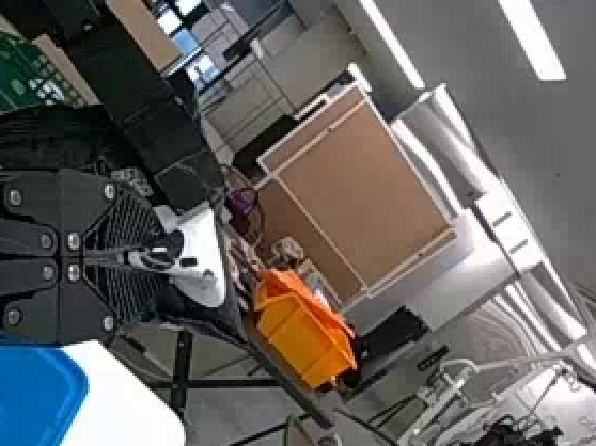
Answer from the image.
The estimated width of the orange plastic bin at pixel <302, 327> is 0.2 metres.
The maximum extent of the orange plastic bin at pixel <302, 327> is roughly 0.4 metres.
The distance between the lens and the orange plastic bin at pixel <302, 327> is 1.4 metres.
